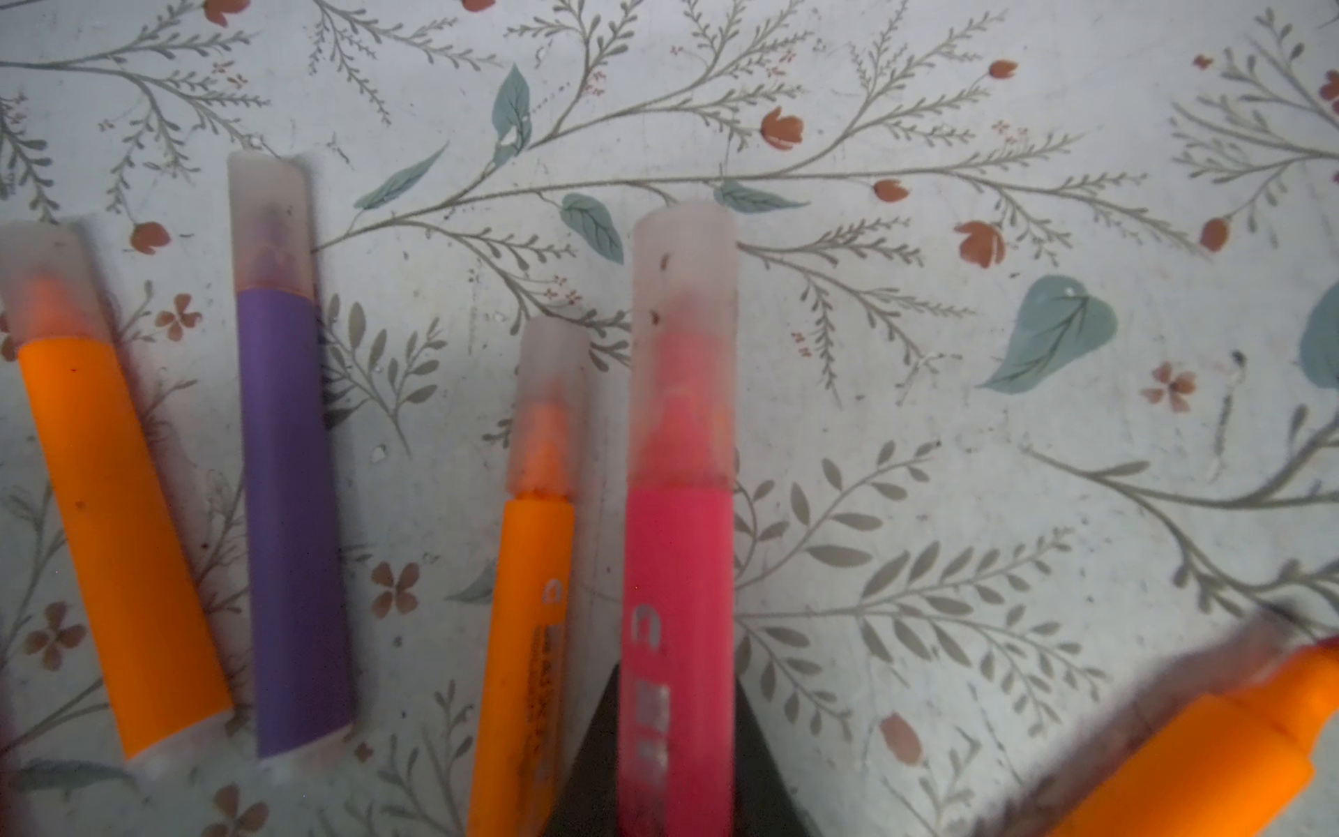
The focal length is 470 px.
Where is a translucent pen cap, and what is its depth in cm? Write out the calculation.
Location: (546, 423)
Edges: (540, 497), (558, 319)
Span in the image = sqrt((558 - 540)**2 + (497 - 319)**2) = 179 px
True span ~ 4.1 cm
Distance from the camera = focal length * true span / span in the image = 470 * 4.1 / 179 = 10.8 cm
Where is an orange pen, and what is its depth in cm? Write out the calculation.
Location: (513, 792)
Edges: (496, 576), (568, 584)
Span in the image = sqrt((568 - 496)**2 + (584 - 576)**2) = 72 px
True span ~ 1.4 cm
Distance from the camera = focal length * true span / span in the image = 470 * 1.4 / 72 = 9.1 cm
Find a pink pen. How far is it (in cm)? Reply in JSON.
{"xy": [676, 684], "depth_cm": 5.6}
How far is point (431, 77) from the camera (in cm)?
13.4
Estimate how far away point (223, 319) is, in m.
0.123
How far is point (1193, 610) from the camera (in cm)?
9.5
